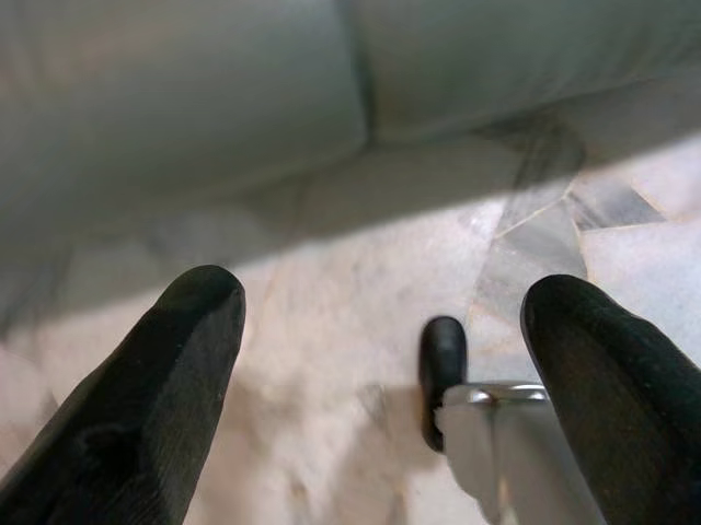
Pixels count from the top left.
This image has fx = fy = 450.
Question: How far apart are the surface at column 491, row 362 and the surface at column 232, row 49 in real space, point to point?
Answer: about 55.0 centimetres

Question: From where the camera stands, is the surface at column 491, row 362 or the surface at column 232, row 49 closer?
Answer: the surface at column 232, row 49

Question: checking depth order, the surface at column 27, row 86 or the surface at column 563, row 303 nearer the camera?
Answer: the surface at column 563, row 303

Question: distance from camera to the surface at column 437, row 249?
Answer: about 66.7 centimetres

